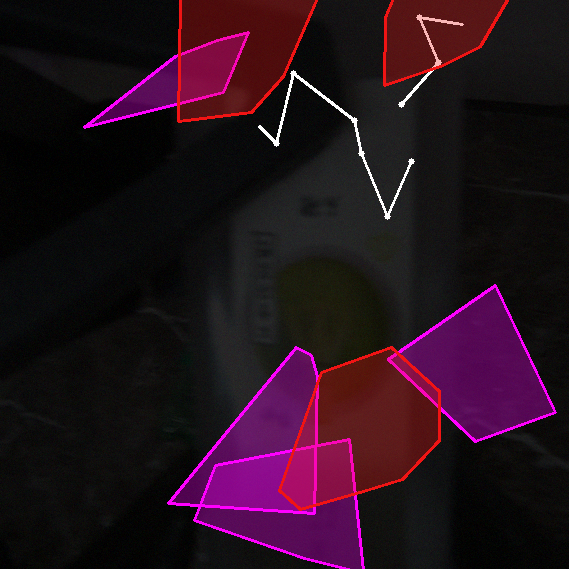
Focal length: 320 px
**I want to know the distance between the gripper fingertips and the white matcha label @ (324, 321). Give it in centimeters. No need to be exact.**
Looks like 6 cm.

